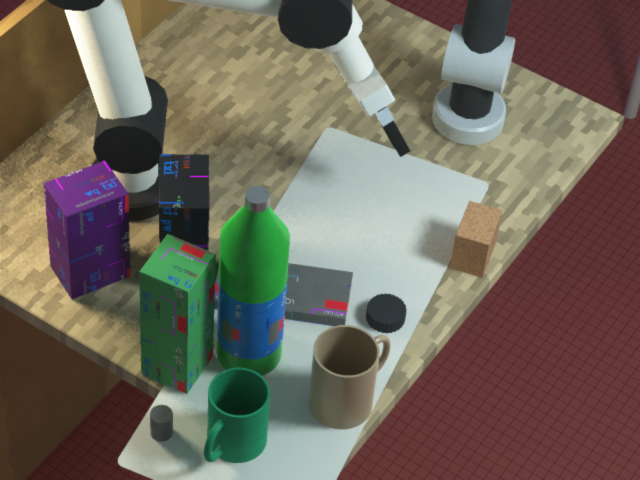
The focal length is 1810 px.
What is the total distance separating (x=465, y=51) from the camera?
2.621m

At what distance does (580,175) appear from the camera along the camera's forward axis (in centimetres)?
271.8

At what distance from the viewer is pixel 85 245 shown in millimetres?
2410

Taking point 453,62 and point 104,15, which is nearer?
point 104,15

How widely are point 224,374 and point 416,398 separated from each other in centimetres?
115.6

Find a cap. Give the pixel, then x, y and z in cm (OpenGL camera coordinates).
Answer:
(386, 313), at (9.1, -10.0, -246.8)

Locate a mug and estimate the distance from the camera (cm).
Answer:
[343, 392], 229.9 cm

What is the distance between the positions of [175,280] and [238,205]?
0.394 meters

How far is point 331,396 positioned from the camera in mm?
2311

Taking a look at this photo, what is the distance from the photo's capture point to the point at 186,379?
235.7 cm

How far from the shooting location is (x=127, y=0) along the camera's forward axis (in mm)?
2735

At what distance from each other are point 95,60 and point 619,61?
6.367 ft

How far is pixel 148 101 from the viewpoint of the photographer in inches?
97.36

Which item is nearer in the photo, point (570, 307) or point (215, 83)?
point (215, 83)

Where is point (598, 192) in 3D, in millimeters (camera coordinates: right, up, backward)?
(583, 99, -3780)

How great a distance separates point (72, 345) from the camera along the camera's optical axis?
8.032 ft

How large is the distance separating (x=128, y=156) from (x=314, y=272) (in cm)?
30.3

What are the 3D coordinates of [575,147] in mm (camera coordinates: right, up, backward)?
(386, 140, -2732)

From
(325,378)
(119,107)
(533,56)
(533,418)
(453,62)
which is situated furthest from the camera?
(533,56)
